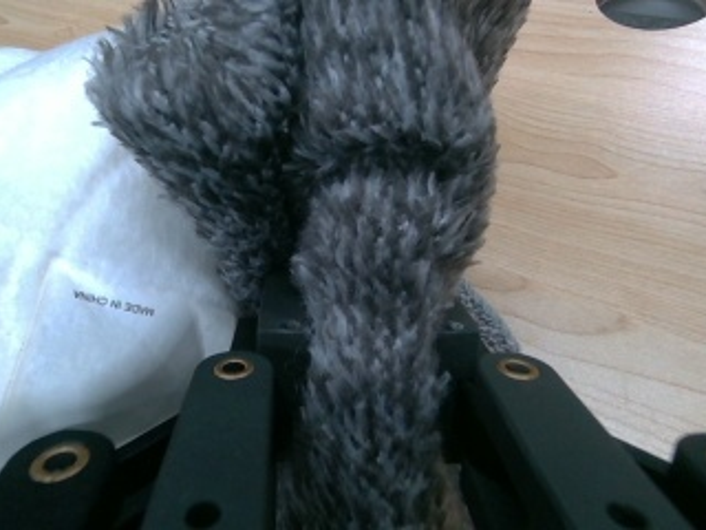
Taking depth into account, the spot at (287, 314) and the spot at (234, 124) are 3.3 cm apart.
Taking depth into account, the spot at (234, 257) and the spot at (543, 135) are 16.7 cm apart.
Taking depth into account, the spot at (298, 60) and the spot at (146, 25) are 2.7 cm apart.
